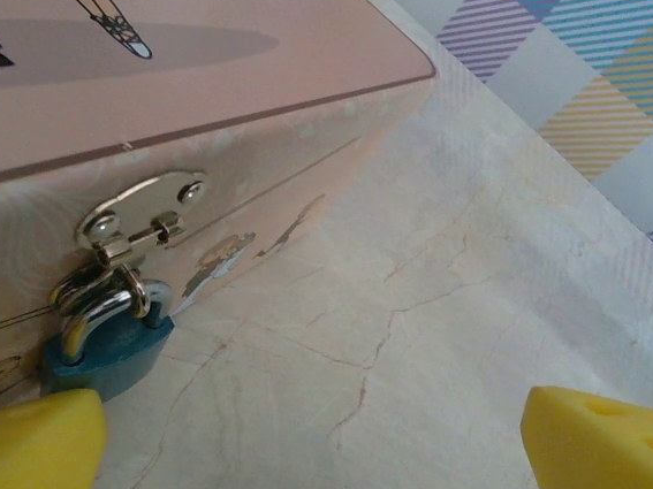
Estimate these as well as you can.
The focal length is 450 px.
The distance from the camera to the spot at pixel (629,394) is 0.264 m.
Along the camera's viewing axis, the spot at pixel (73,147) is 0.057 m out.
The distance of the spot at pixel (73,147) from the spot at pixel (525,467) is about 0.199 m.
From the camera, the spot at pixel (458,98) is more distant than the spot at pixel (621,467) by 0.368 m.
Of the spot at pixel (154,267) and the spot at pixel (525,467), the one farther from the camera is the spot at pixel (525,467).
